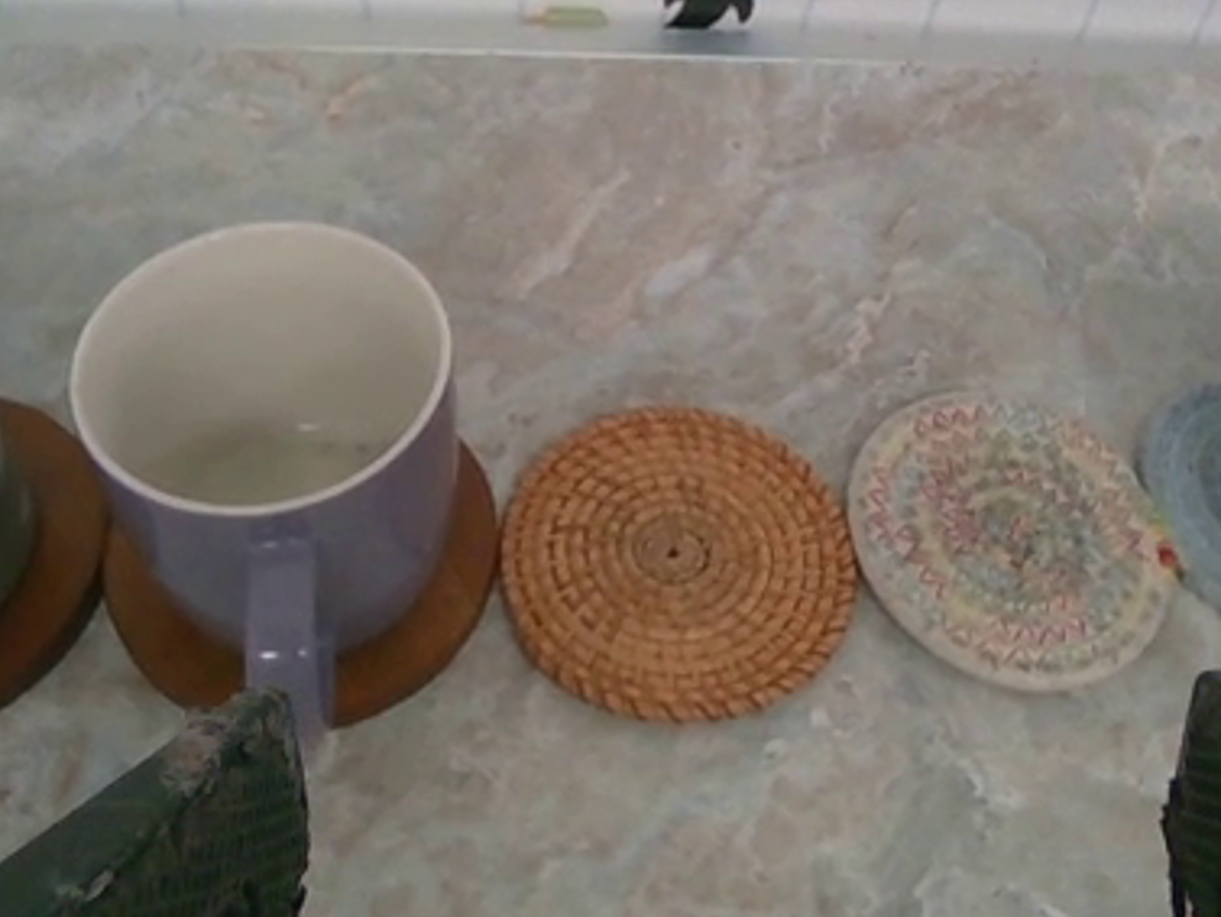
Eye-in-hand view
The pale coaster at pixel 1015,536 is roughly 10.5 cm across.
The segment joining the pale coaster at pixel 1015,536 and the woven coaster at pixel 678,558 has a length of 10.7 cm.
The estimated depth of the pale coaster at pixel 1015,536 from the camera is 40.0 cm.
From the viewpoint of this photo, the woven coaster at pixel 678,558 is 38.2 cm away.
